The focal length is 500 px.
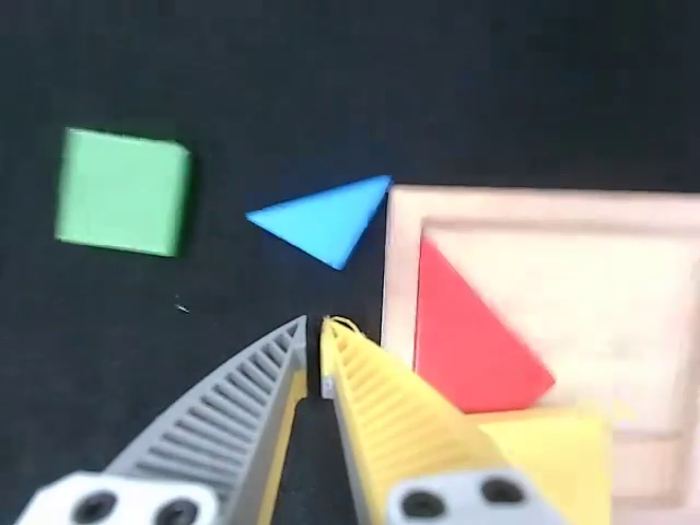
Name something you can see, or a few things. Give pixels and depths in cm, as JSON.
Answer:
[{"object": "square wooden tray", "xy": [399, 275], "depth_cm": 16.4}, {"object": "small light blue triangle", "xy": [323, 219], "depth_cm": 15.9}, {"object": "green square", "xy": [121, 191], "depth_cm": 15.3}]

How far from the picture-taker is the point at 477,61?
0.530ft

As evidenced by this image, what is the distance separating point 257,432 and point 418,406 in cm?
3.1

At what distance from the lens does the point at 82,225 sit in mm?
154

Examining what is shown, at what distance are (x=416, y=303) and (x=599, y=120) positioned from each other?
0.085 meters

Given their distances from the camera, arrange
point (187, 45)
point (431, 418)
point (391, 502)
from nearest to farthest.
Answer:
point (391, 502) → point (431, 418) → point (187, 45)

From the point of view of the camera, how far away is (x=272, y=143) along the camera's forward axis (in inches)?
6.33

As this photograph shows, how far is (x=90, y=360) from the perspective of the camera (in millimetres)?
166

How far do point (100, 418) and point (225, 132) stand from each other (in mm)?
105

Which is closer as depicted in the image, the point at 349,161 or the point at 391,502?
the point at 391,502

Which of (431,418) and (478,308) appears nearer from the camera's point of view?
(431,418)

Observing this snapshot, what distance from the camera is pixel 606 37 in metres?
0.162

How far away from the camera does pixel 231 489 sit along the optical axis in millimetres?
77

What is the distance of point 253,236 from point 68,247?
60 mm

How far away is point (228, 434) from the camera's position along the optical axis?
0.089 m

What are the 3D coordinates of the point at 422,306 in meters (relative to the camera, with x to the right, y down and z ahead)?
(0.028, 0.016, 0.164)

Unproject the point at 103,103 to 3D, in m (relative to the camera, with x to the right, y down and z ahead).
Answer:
(-0.074, -0.048, 0.158)

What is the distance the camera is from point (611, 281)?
168mm
